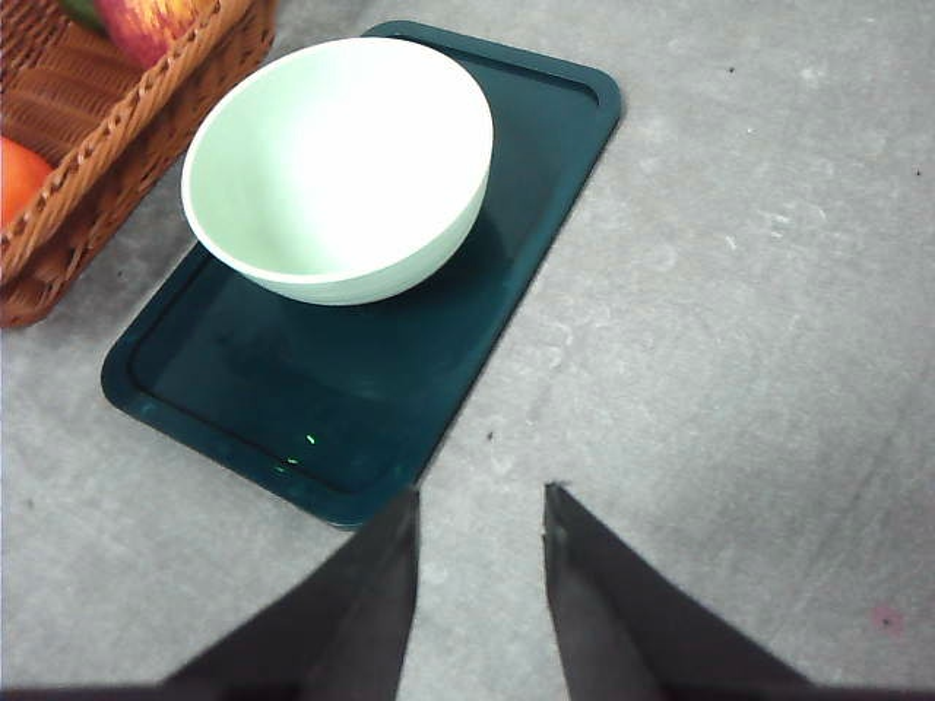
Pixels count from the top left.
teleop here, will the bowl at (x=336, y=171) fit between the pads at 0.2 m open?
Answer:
yes
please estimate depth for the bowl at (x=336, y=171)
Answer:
I'd estimate 0.33 m.
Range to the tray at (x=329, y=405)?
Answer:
Close to 0.29 m.
